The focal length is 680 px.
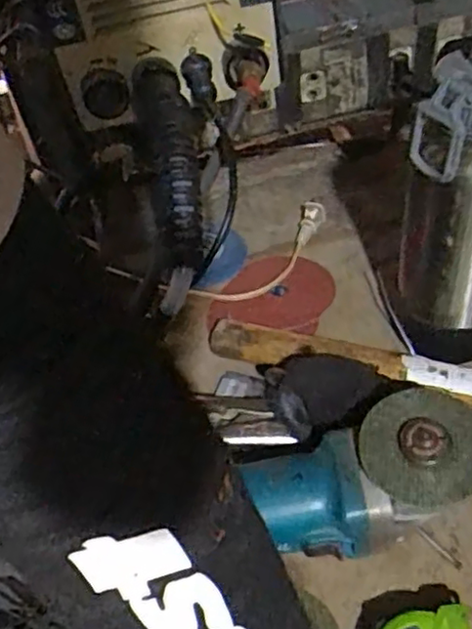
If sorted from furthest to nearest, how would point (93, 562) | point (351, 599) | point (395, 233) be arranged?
point (395, 233) > point (351, 599) > point (93, 562)

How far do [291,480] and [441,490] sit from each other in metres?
0.095

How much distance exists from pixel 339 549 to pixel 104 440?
249 mm

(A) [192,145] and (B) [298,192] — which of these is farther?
(B) [298,192]

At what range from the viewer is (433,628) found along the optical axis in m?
0.394

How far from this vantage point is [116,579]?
22.8 cm

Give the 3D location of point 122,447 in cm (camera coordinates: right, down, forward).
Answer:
(-3.7, 4.4, 22.7)

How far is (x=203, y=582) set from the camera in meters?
0.237

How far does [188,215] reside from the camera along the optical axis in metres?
0.404

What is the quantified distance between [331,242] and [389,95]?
148mm

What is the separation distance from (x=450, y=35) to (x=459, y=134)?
24.7cm

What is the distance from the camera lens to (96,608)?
0.239 metres

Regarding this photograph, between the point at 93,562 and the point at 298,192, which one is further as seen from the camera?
the point at 298,192

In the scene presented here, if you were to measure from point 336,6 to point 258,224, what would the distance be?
0.211 meters

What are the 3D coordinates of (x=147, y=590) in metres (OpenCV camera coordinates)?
(-0.029, 0.091, 0.230)

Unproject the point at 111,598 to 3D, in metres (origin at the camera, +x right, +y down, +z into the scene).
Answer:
(-0.041, 0.095, 0.233)

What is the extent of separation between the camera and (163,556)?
22.9 cm

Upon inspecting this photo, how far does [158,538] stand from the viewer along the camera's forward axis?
8.94 inches

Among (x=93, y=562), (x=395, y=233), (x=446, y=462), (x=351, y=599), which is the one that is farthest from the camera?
(x=395, y=233)

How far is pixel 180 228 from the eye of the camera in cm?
40.8

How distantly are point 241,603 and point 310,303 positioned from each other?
369mm

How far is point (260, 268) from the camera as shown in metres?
0.636

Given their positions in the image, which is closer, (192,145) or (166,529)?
(166,529)
